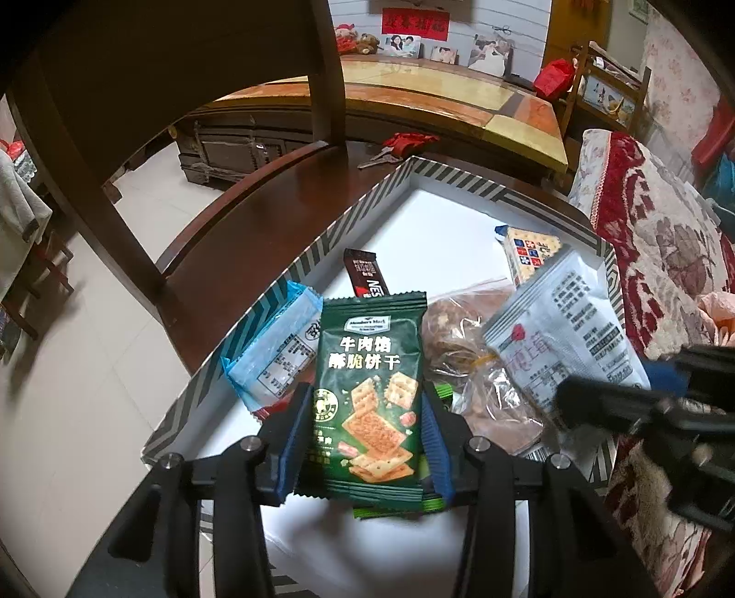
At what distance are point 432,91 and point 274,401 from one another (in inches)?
28.60

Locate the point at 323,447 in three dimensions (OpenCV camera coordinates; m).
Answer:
(-0.016, 0.051, 0.103)

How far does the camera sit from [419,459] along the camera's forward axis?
9.7cm

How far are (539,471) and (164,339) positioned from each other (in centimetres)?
88.7

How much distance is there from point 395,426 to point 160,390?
2.508 ft

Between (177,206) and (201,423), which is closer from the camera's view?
(201,423)

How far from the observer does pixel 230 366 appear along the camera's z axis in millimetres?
132

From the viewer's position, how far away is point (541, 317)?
0.10 m

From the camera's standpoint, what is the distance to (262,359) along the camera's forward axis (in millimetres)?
138

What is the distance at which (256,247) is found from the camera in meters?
0.23

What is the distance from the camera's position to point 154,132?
150 mm

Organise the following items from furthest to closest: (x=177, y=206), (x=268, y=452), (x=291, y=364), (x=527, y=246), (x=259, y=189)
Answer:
1. (x=177, y=206)
2. (x=259, y=189)
3. (x=527, y=246)
4. (x=291, y=364)
5. (x=268, y=452)

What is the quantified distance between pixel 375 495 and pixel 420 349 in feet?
0.21

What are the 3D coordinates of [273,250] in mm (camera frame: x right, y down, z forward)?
(-79, -58, 232)

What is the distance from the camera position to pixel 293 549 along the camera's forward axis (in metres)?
0.11

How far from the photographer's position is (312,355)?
149mm

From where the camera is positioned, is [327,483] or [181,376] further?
[181,376]
